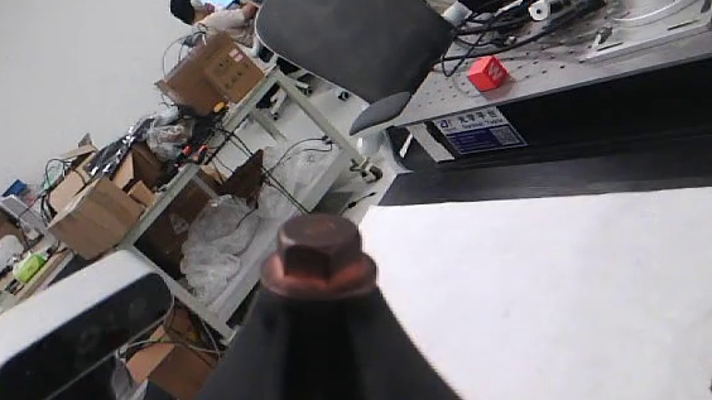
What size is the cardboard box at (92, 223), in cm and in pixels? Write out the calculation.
Actual span: about 31.1 cm
Edge pixels: (70, 247), (123, 191)
Span in the image = sqrt((123 - 70)^2 + (247 - 191)^2) = 77 px
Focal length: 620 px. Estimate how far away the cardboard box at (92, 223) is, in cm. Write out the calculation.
Distance = focal length * actual span / span in the image = 620 * 31.1 / 77 = 250.4 cm
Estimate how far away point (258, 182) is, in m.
3.29
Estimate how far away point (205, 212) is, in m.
3.21
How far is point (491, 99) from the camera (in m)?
0.81
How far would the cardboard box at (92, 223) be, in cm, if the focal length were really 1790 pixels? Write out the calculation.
Distance = focal length * actual span / span in the image = 1790 * 31.1 / 77 = 723.0 cm
